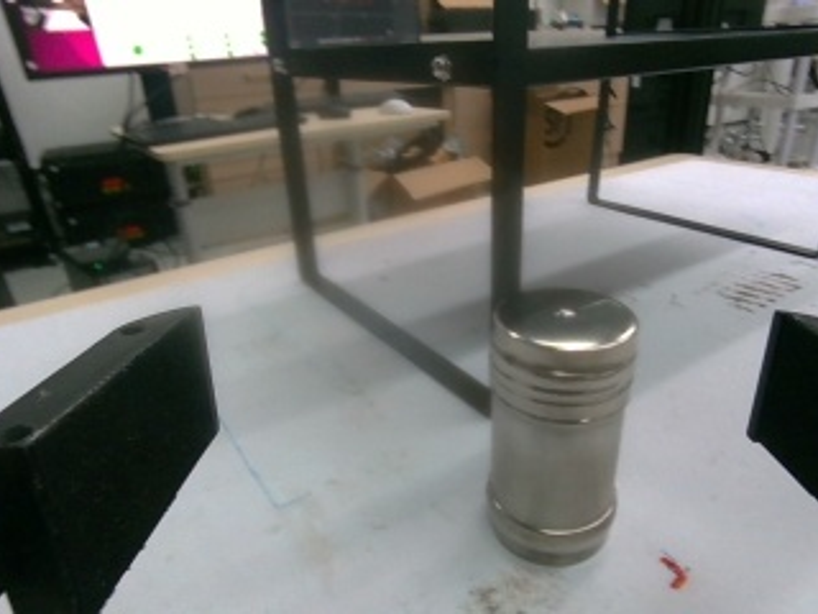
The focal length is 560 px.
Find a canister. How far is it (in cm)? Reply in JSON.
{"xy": [561, 423], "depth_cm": 15.1}
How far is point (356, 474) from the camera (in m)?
0.219
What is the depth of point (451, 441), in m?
0.234
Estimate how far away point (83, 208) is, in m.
2.328
